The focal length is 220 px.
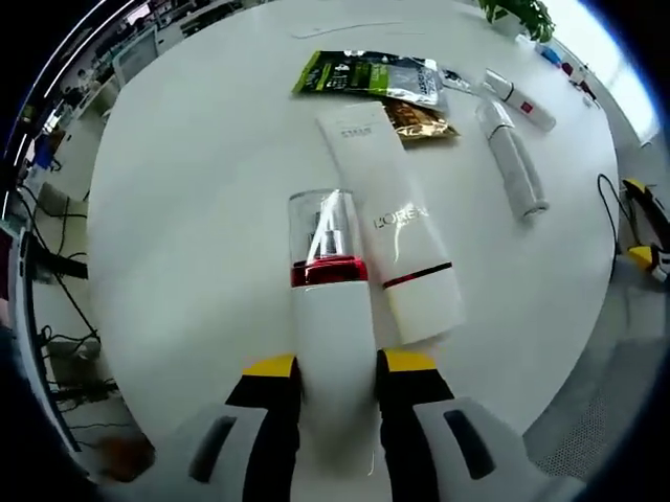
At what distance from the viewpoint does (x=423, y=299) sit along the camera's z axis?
10.7 cm

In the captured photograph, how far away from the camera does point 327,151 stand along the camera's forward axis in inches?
6.42

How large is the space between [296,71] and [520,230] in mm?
290

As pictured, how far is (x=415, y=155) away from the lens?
0.160 m

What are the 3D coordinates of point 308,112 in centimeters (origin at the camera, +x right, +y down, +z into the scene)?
(-2.9, -12.8, 17.5)

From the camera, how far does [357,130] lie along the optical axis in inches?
6.59

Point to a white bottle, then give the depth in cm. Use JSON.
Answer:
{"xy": [332, 314], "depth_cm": 9.3}

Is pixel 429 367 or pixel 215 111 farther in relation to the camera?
pixel 215 111

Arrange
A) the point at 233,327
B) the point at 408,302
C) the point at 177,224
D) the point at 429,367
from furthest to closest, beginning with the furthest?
the point at 177,224 > the point at 233,327 > the point at 408,302 > the point at 429,367

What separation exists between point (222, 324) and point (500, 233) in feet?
0.730

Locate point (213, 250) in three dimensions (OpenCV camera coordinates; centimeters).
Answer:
(-9.5, 0.0, 14.8)

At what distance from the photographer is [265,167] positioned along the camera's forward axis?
0.162m

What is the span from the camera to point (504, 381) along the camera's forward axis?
11.5cm

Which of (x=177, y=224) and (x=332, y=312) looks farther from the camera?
(x=177, y=224)

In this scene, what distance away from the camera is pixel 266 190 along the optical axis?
157 millimetres

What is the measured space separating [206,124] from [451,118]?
258 millimetres

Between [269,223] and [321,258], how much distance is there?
0.069 m

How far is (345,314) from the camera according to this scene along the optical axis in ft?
0.307
